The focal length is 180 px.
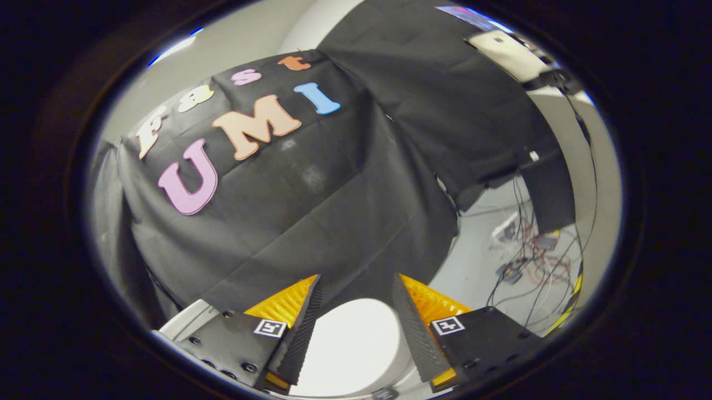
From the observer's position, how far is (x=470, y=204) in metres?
1.05

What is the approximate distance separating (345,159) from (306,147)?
0.623 feet

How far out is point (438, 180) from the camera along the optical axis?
1049 millimetres

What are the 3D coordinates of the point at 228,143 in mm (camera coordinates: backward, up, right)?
(-565, 307, -552)

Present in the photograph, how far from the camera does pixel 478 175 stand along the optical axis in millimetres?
948

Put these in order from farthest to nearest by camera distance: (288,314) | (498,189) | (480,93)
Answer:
(498,189), (480,93), (288,314)

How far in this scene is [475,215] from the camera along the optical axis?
1.00 meters

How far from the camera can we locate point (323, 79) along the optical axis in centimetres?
83.4

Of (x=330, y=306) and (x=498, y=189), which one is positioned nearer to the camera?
(x=330, y=306)

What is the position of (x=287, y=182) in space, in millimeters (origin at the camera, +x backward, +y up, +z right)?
(-678, 113, -290)

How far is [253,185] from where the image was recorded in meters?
0.61

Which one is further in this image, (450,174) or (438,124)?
(450,174)

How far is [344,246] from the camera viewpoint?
73.1 cm

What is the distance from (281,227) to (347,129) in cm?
61.9

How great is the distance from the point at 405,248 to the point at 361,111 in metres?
0.89

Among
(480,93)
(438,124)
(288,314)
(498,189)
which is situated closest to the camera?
(288,314)

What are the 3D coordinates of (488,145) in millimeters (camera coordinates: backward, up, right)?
(-774, 396, 711)

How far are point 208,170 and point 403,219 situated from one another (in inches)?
36.50

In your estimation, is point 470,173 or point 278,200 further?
point 470,173

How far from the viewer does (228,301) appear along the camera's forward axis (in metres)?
0.47

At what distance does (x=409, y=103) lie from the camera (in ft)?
2.82

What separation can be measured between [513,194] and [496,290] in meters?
0.70

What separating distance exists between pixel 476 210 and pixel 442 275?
56.5 cm
